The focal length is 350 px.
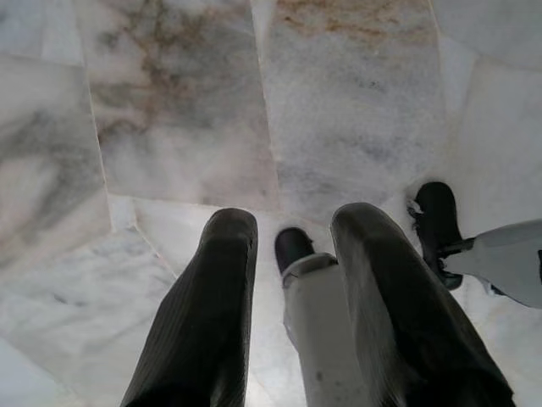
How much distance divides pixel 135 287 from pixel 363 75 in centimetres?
57.1

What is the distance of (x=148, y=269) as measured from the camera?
0.636 metres

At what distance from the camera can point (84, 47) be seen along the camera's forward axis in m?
0.613

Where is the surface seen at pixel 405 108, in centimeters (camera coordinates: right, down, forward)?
(23.0, -17.0, 61.3)

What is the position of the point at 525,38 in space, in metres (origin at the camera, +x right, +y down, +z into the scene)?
(0.435, -0.288, 0.600)

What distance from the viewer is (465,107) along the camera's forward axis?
0.612 meters

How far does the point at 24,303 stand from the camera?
2.149 feet

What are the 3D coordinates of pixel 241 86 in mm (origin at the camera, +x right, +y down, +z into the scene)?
(-62, -209, 612)

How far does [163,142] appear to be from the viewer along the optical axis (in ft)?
2.037

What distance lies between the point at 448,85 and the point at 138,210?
1.980 ft

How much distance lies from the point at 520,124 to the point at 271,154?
447mm

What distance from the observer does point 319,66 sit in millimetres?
610

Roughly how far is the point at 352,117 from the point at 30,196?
2.015 feet

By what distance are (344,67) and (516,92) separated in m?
0.308

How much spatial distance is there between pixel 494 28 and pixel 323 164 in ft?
1.244

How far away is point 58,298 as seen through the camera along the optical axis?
0.652 meters

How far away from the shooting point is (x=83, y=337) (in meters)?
0.658

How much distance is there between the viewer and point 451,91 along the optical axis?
61.0 cm
